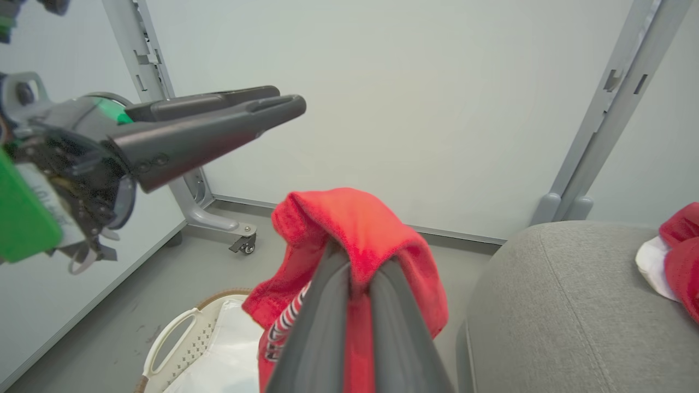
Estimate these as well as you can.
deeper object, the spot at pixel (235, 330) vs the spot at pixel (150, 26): the spot at pixel (150, 26)
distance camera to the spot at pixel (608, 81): 46.2 cm
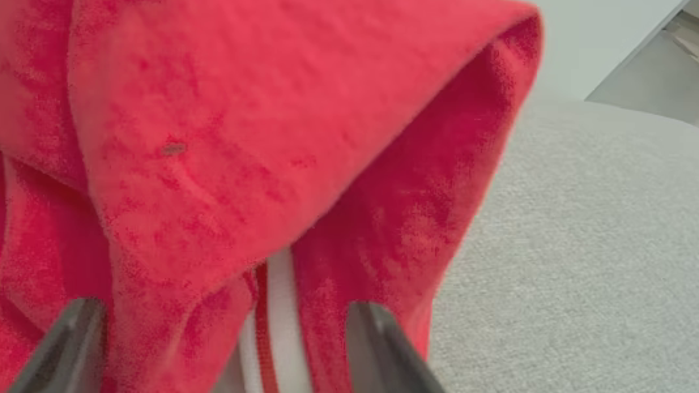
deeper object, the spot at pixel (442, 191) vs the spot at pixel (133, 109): the spot at pixel (442, 191)
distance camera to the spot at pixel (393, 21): 10.3 cm
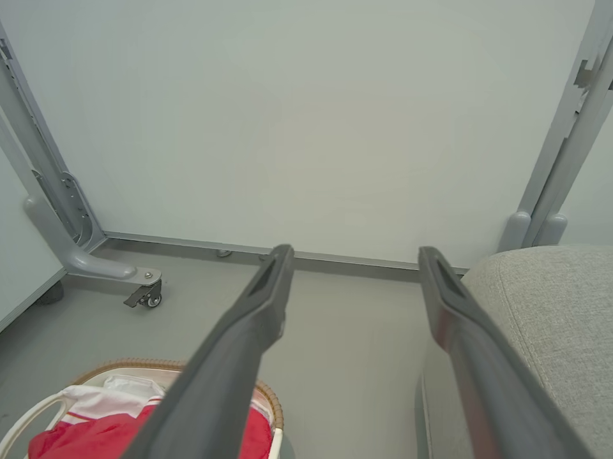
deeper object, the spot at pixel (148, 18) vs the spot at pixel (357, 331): the spot at pixel (357, 331)
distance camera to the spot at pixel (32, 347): 66.0 cm
